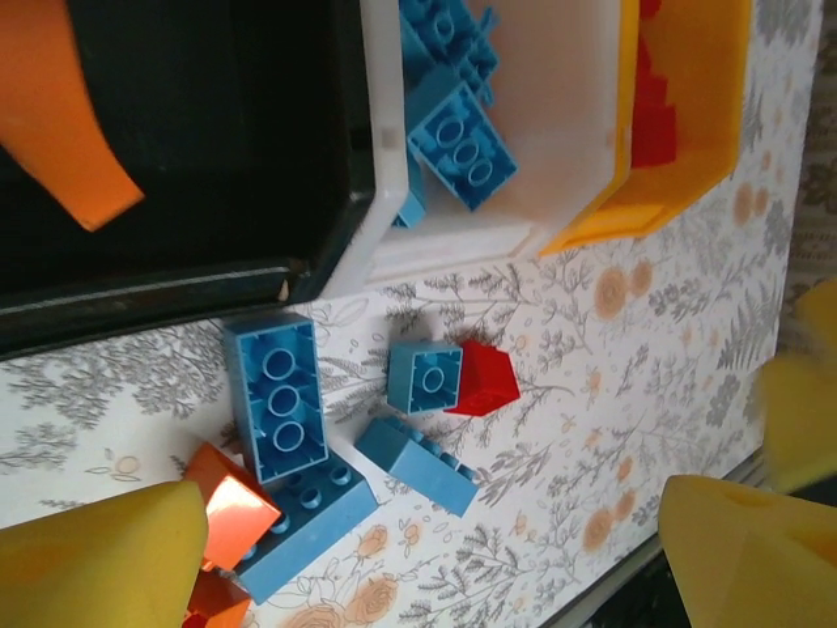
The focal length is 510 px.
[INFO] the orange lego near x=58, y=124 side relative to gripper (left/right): left
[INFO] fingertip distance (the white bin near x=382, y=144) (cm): 10.2
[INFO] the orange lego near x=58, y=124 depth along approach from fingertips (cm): 7.7
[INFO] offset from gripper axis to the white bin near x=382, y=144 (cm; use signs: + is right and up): [-1.4, 5.2]
